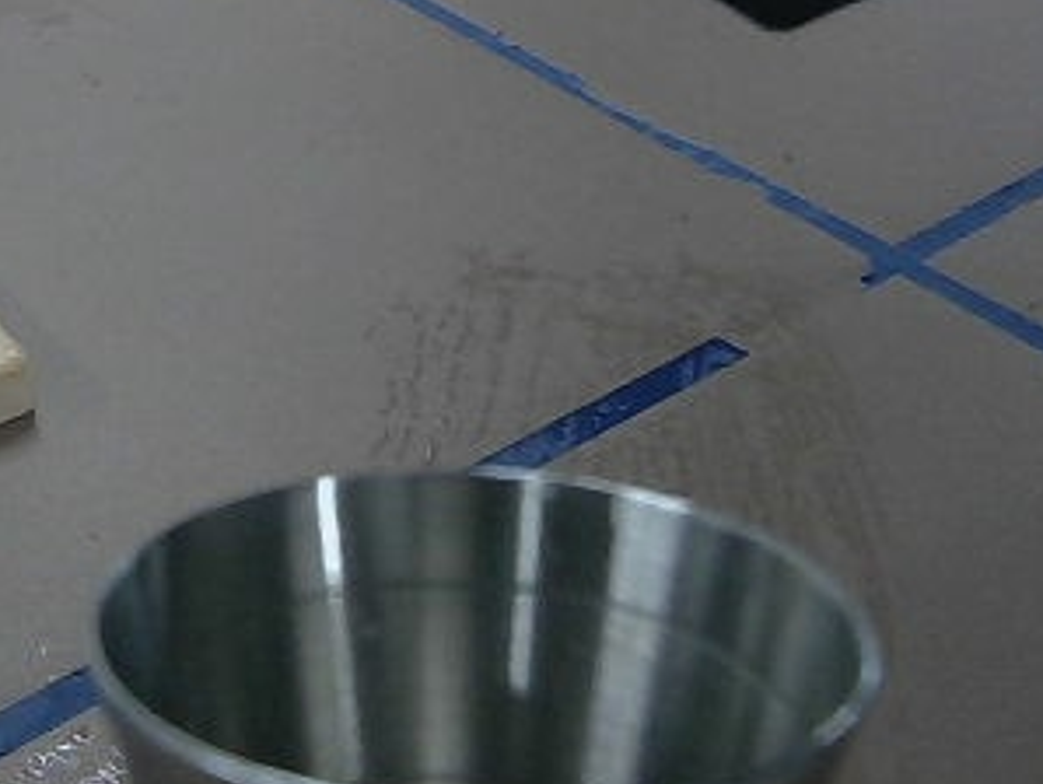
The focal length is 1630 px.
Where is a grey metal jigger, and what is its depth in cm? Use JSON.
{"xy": [484, 740], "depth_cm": 13.3}
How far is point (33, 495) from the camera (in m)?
0.389
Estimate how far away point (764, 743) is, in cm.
11.9
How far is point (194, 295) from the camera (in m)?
0.458
